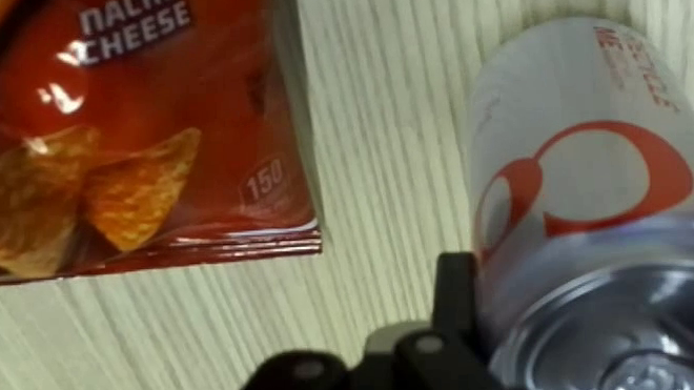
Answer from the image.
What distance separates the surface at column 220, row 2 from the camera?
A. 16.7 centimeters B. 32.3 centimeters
A.
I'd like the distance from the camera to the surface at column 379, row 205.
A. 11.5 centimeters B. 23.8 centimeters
B.
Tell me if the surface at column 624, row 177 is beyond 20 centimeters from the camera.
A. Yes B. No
B.
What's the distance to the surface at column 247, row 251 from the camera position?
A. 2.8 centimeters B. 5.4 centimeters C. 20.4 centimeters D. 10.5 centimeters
C.
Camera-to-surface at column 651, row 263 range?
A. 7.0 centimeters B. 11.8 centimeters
B.
